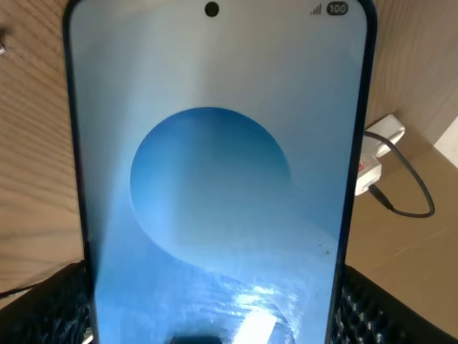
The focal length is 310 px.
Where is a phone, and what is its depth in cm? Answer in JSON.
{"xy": [218, 85], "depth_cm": 7.1}
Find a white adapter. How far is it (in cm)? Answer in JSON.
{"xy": [388, 128], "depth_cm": 39.7}
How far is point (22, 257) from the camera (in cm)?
24.9
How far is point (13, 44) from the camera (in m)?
0.117
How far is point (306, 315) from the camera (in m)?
0.089
